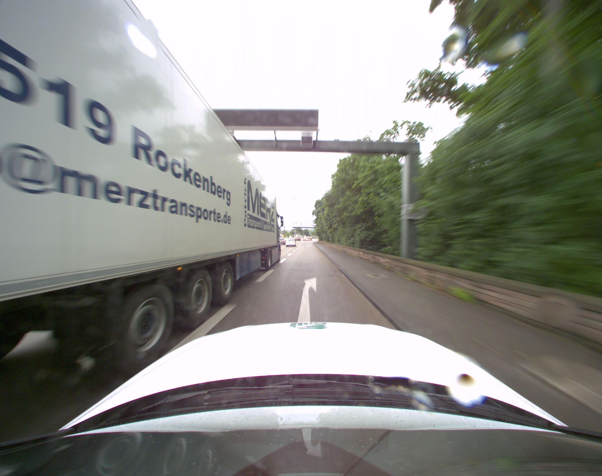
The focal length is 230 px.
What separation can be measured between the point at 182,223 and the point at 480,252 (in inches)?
267

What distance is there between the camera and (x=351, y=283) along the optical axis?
7.33m

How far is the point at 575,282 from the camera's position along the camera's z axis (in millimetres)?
3581

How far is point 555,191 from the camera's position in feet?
12.1

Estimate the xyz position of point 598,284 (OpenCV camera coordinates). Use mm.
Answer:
(4332, 697, 3326)

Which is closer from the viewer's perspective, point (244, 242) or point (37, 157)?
point (37, 157)

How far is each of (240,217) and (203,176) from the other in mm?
2209

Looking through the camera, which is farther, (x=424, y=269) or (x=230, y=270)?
(x=424, y=269)

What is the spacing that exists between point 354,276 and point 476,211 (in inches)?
168

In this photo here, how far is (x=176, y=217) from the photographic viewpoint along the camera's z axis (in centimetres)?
312

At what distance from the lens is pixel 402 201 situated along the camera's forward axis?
10323mm

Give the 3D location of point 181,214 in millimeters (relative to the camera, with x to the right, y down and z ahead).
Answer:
(-1756, -308, 3199)

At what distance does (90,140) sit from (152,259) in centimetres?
130

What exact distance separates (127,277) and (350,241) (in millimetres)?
20869

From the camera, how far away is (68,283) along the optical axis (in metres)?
1.69

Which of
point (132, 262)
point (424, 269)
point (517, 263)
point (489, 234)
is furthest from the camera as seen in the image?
point (424, 269)

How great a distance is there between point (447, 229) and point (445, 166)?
2015 millimetres

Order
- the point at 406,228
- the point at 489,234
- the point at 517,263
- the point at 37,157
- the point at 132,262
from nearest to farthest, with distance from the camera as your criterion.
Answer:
the point at 37,157 → the point at 132,262 → the point at 517,263 → the point at 489,234 → the point at 406,228

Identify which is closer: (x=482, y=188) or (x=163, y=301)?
(x=163, y=301)

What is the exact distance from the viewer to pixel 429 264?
21.7 feet

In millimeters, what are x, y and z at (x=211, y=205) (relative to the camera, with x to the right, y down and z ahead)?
(-1777, -579, 4291)

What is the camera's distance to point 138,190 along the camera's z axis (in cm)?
240

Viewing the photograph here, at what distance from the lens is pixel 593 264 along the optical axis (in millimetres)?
3729
